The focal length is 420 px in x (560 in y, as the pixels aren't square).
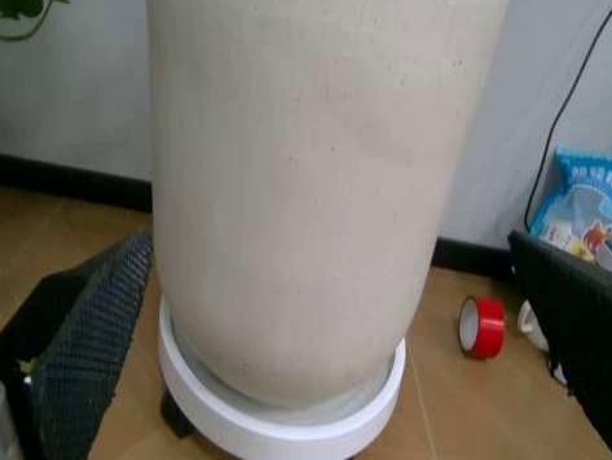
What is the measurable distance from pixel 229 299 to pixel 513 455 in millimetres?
536

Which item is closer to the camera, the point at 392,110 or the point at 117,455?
the point at 392,110

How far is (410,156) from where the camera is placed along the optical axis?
0.391 metres

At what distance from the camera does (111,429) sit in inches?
23.38

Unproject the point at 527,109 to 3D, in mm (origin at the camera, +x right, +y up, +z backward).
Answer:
(473, 194, -919)

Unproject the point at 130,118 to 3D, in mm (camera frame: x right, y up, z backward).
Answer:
(-398, 188, -922)

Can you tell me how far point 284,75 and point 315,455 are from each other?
362 millimetres

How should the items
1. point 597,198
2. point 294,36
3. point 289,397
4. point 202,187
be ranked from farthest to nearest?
point 597,198
point 289,397
point 202,187
point 294,36

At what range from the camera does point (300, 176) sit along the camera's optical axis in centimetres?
37.5

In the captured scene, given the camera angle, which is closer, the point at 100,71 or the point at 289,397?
the point at 289,397

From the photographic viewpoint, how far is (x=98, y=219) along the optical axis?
948 millimetres

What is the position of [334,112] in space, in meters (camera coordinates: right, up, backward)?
(0.023, 0.074, -0.353)

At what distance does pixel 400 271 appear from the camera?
1.506 feet

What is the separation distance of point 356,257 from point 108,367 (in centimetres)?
34.5

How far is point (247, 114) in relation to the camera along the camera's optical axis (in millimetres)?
364

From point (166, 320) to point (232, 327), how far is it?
0.205m

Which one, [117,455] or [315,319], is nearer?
[315,319]

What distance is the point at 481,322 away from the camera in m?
0.790

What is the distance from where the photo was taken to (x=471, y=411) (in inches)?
29.14

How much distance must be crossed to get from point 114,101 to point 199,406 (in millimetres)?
608

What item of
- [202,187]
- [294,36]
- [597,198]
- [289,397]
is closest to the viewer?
[294,36]

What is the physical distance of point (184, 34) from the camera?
375 millimetres

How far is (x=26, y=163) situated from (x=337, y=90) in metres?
0.919
